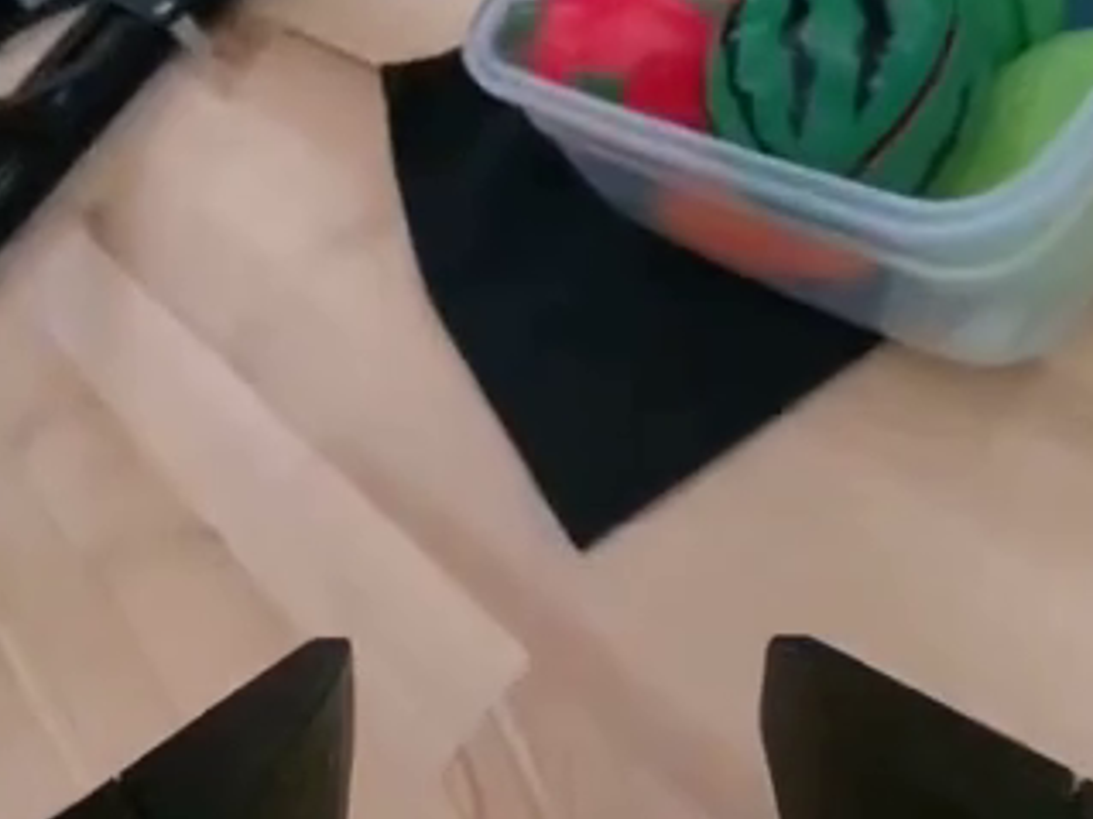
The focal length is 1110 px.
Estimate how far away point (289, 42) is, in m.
0.525
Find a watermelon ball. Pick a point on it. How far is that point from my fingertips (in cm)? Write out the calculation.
Where the fingertips would meet: at (580, 680), depth ≈ 10.9 cm
Watermelon ball: at (848, 66), depth ≈ 22.5 cm
Ahead = object depth - fingertip depth = 22.5 - 10.9 = 11.6 cm
Right of the fingertips ≈ 6.6 cm
Down from the fingertips ≈ -10.5 cm
Total distance = sqrt(ahead^2 + right^2 + down^2) = sqrt(11.6^2 + 6.6^2 + (-10.5)^2) = 17.0 cm
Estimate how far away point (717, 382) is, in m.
0.315
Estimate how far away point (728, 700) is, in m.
0.274
